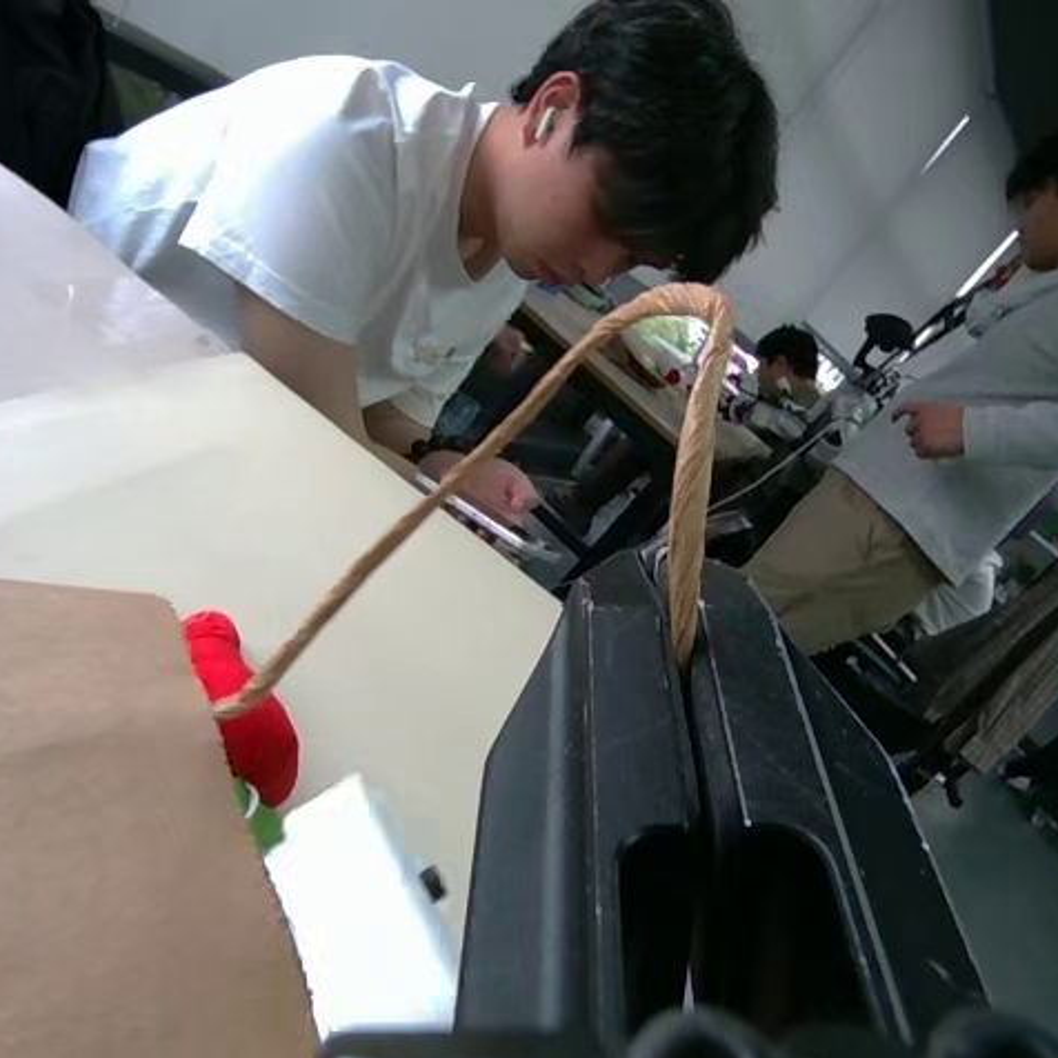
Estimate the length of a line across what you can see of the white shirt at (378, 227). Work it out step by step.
Physical span ≈ 39.0 cm
Opposite edges: (148, 121), (521, 294)
Apparent span = √((521 − 148)² + (294 − 121)²) = 411 px
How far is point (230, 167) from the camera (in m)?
0.67
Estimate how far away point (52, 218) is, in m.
0.61
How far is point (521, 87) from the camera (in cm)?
76.1
